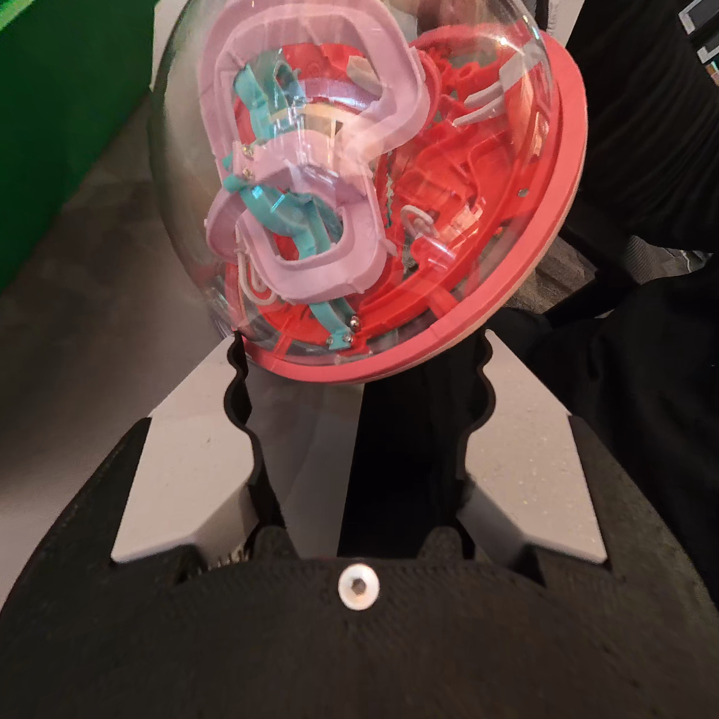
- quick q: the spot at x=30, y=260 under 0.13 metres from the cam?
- No.
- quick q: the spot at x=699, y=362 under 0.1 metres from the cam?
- No.
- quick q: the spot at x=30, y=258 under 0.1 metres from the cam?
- No.
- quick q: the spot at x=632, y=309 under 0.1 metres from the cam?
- No.
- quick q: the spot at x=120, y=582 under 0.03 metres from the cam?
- No.
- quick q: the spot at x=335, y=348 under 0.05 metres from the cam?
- No.
